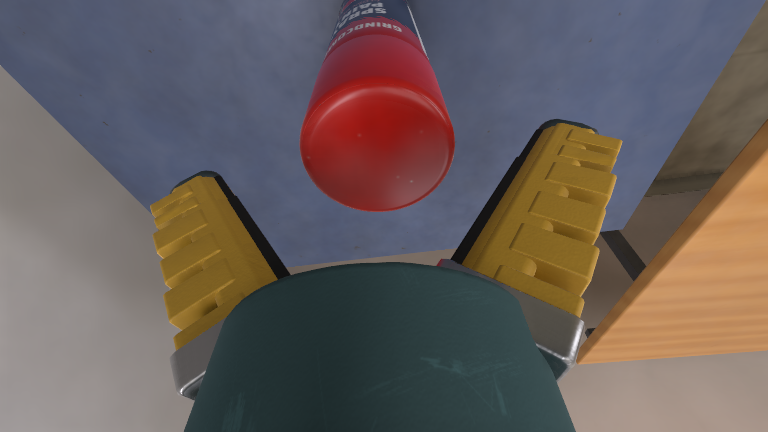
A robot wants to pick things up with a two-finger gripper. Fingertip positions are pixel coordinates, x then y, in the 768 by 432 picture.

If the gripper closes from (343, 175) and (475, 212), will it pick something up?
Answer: No

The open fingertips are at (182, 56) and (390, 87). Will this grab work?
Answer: No

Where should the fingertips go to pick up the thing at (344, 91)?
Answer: [[287, 122], [466, 120]]

